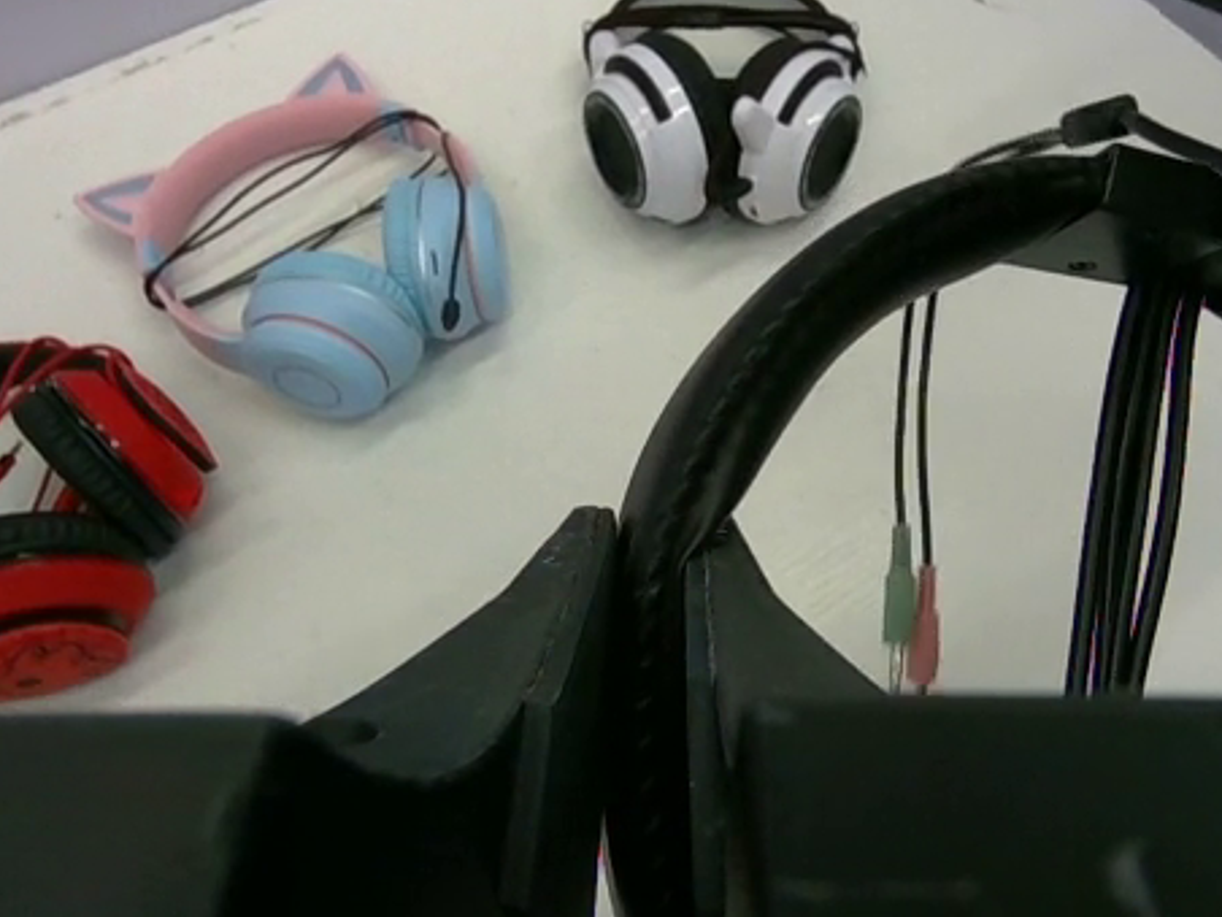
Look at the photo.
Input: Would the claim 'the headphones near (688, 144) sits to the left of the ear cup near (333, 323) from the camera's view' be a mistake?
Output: yes
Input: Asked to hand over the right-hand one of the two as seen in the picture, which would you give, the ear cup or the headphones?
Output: the headphones
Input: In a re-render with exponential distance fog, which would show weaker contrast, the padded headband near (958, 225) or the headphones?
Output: the headphones
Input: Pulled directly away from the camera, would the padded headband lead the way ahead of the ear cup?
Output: no
